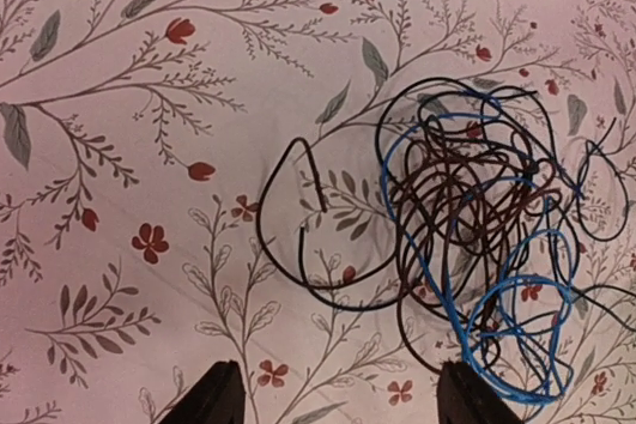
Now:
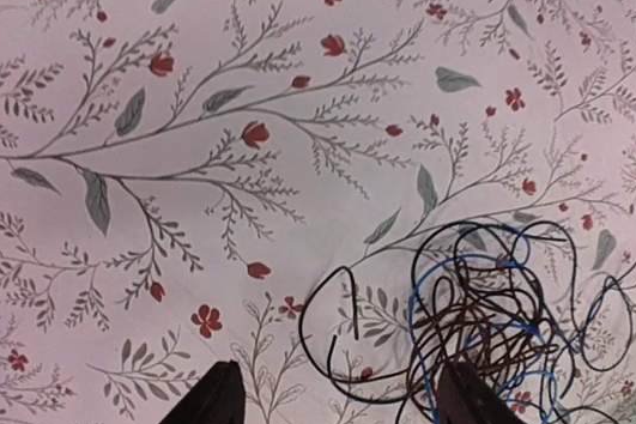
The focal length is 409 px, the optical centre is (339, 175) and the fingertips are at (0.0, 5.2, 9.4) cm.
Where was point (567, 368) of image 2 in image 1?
[570, 242]
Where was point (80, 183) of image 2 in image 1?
out of view
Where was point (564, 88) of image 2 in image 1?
out of view
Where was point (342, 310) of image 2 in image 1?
[305, 202]
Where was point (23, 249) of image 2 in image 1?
out of view
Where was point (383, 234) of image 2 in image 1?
[336, 111]
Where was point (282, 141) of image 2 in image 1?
[209, 33]
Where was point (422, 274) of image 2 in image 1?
[388, 149]
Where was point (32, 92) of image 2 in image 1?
out of view
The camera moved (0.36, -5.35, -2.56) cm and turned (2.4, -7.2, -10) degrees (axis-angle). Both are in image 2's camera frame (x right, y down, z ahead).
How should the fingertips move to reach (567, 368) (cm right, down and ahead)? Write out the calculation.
Match in image 1: (570, 242)
Lens distortion: too large to triangulate
Depth by eye ≈ 22.4 cm
Right of the camera ≈ 15.2 cm
Down from the camera ≈ 12.9 cm
From the fingertips = (right, down, depth) − fingertips = (15.2, 12.9, 22.4) − (0.0, 5.2, 9.4) = (15.2, 7.7, 13.0) cm
Would closing now pinch that exact spot? no
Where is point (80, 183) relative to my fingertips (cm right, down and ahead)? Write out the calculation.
Match in image 1: out of view, so can't triangulate
Depth by eye ≈ 20.2 cm
Right of the camera ≈ -14.8 cm
Down from the camera ≈ 0.5 cm
From the fingertips = (right, down, depth) − fingertips = (-14.8, 0.5, 20.2) − (0.0, 5.2, 9.4) = (-14.8, -4.7, 10.8) cm
Would closing now pinch that exact spot? no
